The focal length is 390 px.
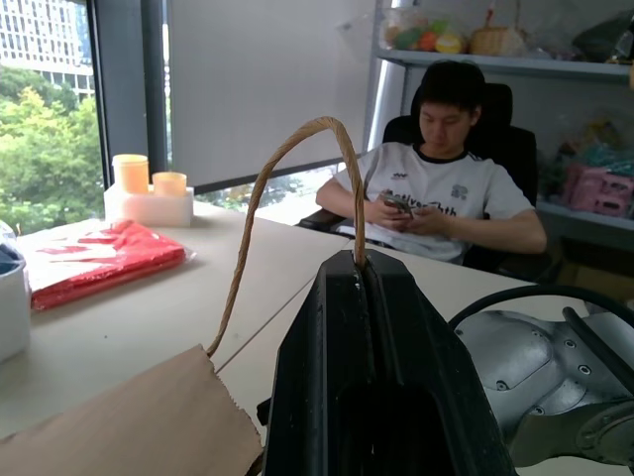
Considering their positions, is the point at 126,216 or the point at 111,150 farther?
the point at 111,150

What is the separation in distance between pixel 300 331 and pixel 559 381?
163 mm

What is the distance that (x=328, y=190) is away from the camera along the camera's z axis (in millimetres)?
1025

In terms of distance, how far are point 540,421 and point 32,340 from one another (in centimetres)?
45.2

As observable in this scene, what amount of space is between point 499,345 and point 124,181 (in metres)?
0.70

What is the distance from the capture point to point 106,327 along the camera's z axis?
0.43 metres

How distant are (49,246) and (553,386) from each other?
60.4 cm

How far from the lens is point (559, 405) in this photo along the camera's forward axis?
17.3 centimetres

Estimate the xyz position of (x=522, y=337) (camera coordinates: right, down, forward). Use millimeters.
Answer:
(102, 48, 193)

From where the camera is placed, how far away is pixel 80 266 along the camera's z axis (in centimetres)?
50.0

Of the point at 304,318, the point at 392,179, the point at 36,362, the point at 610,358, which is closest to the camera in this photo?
the point at 304,318

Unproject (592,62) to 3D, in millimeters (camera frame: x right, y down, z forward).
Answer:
(723, -465, 1016)

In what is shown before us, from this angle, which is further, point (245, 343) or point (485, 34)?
point (485, 34)

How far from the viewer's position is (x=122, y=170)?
0.71 m

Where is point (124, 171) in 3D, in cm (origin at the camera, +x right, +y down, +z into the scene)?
(-35.0, -12.5, 70.8)

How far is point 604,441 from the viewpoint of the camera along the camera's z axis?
7.16 inches

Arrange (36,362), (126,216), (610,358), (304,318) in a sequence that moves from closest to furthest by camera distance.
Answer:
(304,318) < (610,358) < (36,362) < (126,216)

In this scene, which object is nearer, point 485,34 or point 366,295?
point 366,295

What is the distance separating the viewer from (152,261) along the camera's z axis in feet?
1.80

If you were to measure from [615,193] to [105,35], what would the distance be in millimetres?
1533

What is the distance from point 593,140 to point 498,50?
436 mm

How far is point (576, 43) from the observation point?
1.08m

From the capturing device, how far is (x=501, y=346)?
192 mm
